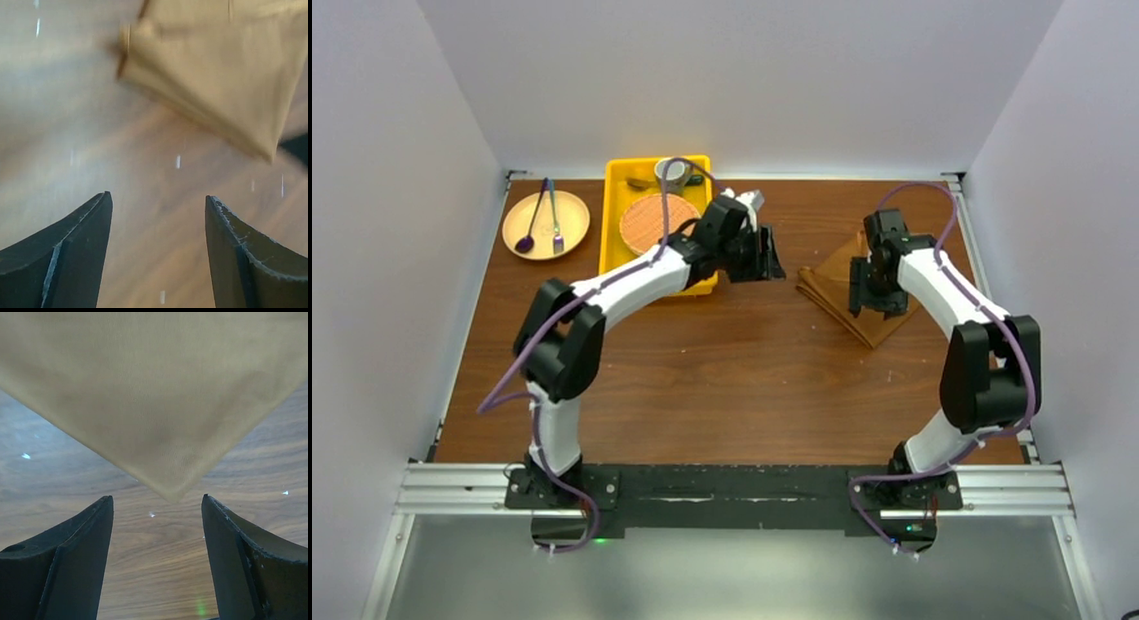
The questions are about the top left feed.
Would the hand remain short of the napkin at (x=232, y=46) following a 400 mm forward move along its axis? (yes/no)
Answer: No.
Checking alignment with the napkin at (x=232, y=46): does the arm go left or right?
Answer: Right.
